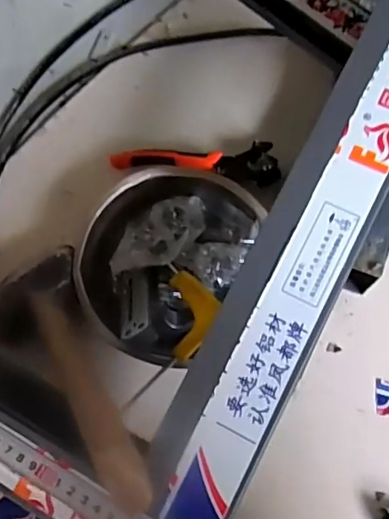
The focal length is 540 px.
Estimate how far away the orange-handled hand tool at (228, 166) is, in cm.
56.3
